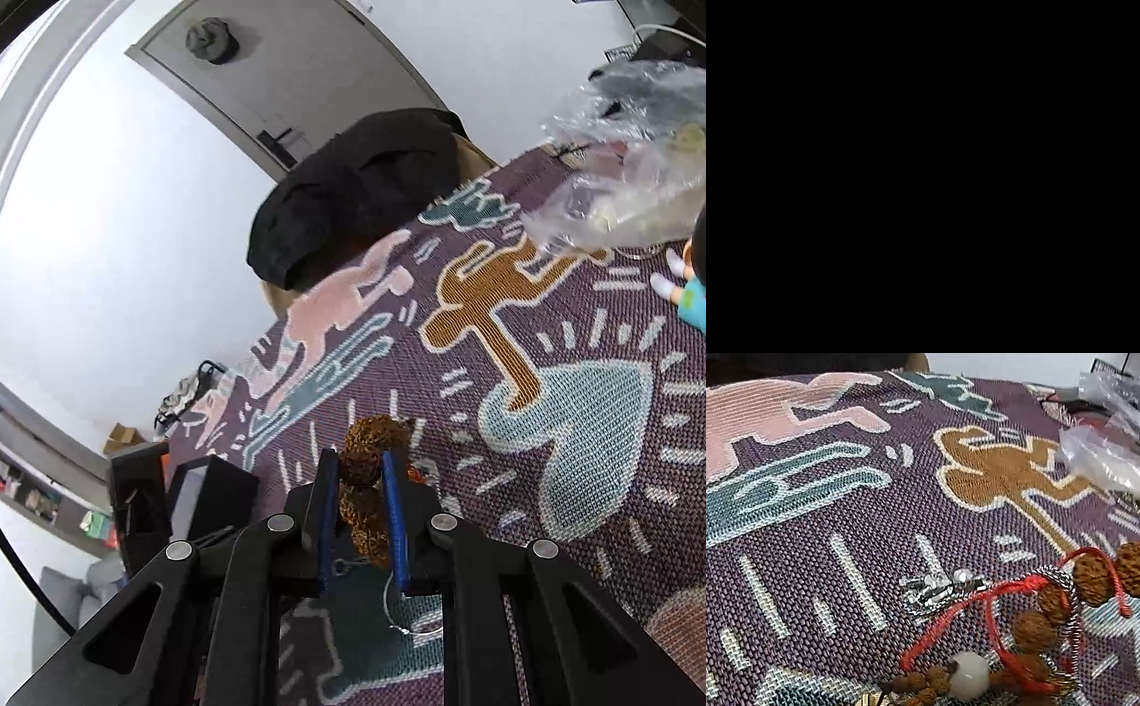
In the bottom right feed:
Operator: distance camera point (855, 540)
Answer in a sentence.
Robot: As far as I can tell, point (855, 540) is 18.2 cm from the camera.
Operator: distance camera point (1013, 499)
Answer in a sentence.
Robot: As far as I can tell, point (1013, 499) is 24.4 cm from the camera.
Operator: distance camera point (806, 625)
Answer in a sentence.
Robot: As far as I can tell, point (806, 625) is 13.9 cm from the camera.
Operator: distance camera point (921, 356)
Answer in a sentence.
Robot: As far as I can tell, point (921, 356) is 53.9 cm from the camera.
